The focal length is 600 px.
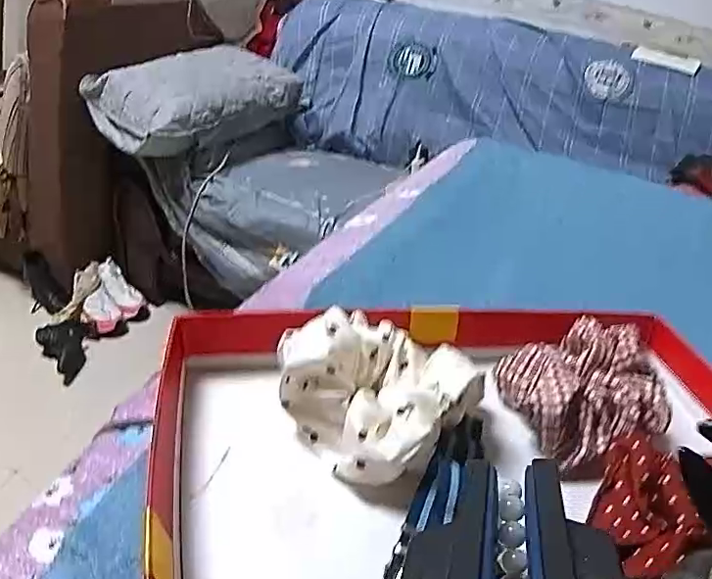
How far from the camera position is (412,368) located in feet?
0.81

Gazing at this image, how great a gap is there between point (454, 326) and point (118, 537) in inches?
7.46

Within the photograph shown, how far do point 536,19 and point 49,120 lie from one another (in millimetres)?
1514

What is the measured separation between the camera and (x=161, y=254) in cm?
169.5

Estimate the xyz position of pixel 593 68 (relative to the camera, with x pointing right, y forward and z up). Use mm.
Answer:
(649, 1543, 648)

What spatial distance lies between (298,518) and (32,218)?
1.81 m

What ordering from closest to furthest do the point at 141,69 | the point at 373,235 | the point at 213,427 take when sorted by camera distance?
the point at 213,427 < the point at 373,235 < the point at 141,69

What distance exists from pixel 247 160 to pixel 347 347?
60.45 inches

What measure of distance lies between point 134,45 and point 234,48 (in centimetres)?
37.8

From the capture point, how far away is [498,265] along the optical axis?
0.42 meters

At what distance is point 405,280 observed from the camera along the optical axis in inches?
15.30

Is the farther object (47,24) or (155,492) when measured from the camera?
(47,24)

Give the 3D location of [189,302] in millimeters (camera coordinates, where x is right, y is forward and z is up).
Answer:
(-486, 1696, -32)

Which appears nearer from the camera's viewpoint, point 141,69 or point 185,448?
point 185,448

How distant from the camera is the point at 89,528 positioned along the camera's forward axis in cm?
20.0

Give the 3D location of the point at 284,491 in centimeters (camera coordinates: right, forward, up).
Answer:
(-3.0, 22.3, -7.6)

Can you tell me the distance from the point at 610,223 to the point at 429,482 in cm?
39.2

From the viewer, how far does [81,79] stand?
146.8 cm

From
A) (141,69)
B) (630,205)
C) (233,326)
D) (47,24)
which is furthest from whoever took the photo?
(141,69)

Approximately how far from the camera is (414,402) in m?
0.22

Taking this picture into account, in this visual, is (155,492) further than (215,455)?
No

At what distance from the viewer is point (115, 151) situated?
1.66m

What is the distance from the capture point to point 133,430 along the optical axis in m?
0.25
